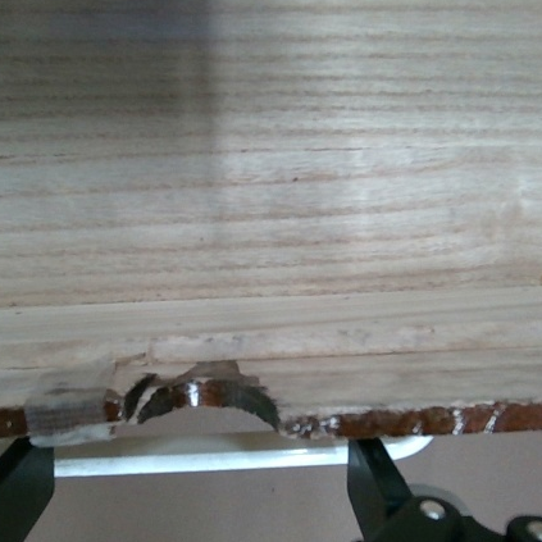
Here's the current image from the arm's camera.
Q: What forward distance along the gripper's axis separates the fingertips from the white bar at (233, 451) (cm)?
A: Something like 0.7 cm.
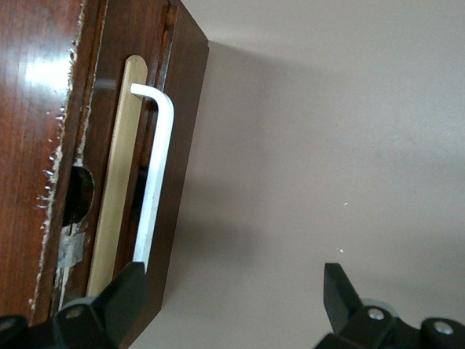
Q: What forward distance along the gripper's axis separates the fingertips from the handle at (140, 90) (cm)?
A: Something like 6.3 cm.
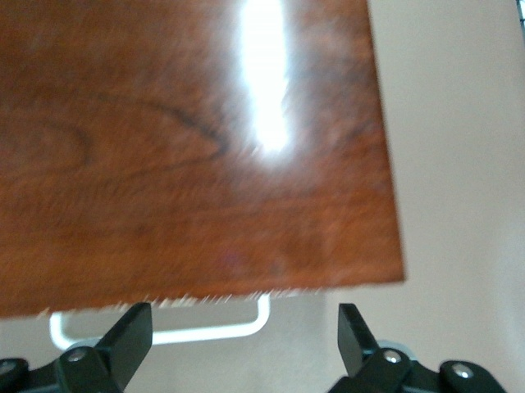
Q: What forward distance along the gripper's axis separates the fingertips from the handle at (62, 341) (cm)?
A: Something like 8.2 cm.
